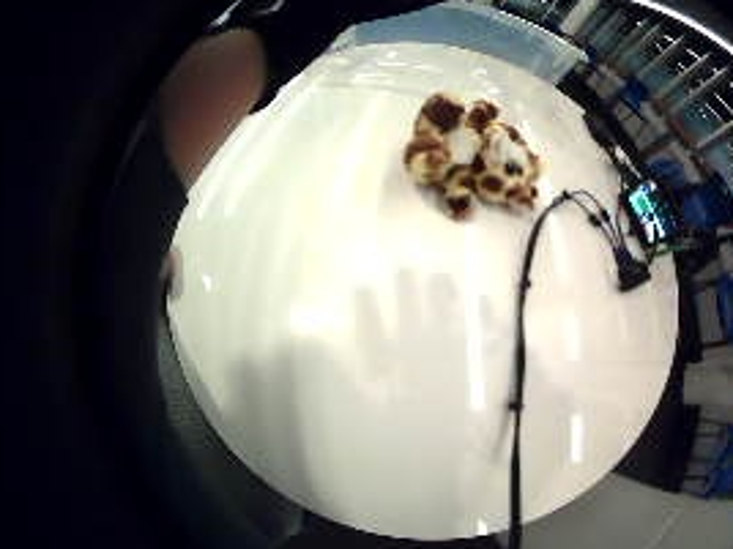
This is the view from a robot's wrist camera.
Seen from the camera, of pixel x=378, y=271 and pixel x=359, y=408 the further one is pixel x=378, y=271.
The estimated depth of pixel x=436, y=288 from the camera is 181 mm.
The distance from the camera to pixel x=302, y=348 comes out to 171 mm.
Judging by eye, pixel x=537, y=348 is 156 mm from the camera.
In the real scene, pixel x=605, y=301 and pixel x=387, y=337 are separated by 273 mm, point to point.
The camera is separated from pixel x=387, y=337 by 170 mm.
Pixel x=605, y=301 sits 160 mm from the camera.
